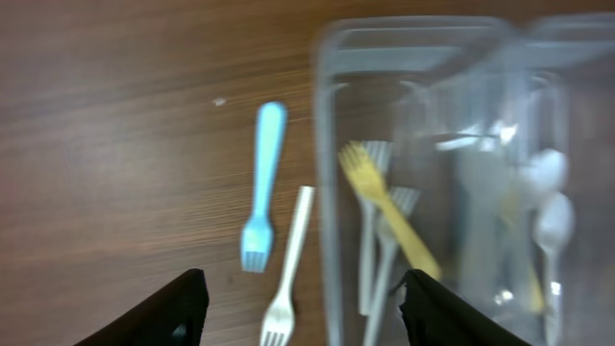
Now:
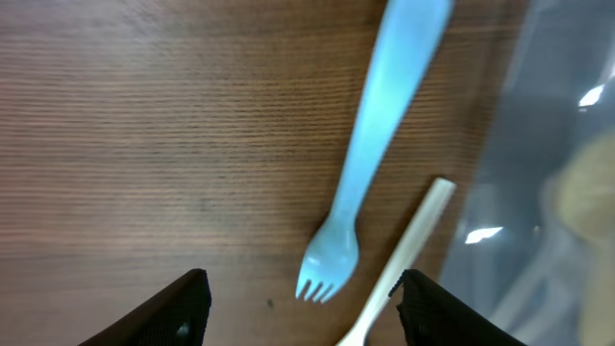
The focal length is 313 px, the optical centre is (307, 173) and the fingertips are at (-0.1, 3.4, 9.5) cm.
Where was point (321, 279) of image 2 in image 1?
[255, 256]
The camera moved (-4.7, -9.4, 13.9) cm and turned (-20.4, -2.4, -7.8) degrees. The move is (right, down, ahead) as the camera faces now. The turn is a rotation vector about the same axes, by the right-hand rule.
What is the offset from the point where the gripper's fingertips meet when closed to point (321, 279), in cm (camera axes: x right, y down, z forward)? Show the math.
Match in image 1: (255, 256)
Lens distortion: small
Corrected for the turn = (255, 256) rotated by (20.4, 2.4, 7.8) degrees = (267, 136)
Shift in y = 136 − 279 = -143 px
Pixels from centre = 136 − 173 = -37 px
Depth = (focal length × move down − pixels from centre × move ahead) / shift = (313 × (-9.4) − (-37) × 13.9) / (-143) = (-2942.2 − (-514.3)) / (-143) = -2427.9 / (-143) = 17.0 cm
Right of the camera = (x − centre x) × depth / focal length = (321 − 307) × 17.0 / 313 = 0.8 cm
Down from the camera = (y − centre y) × depth / focal length = (279 − 173) × 17.0 / 313 = 5.8 cm
Offset = (right, down, depth) − fingertips = (0.8, 5.8, 17.0) − (-0.1, 3.4, 9.5) = (0.9, 2.4, 7.5) cm
Between the fingers? no
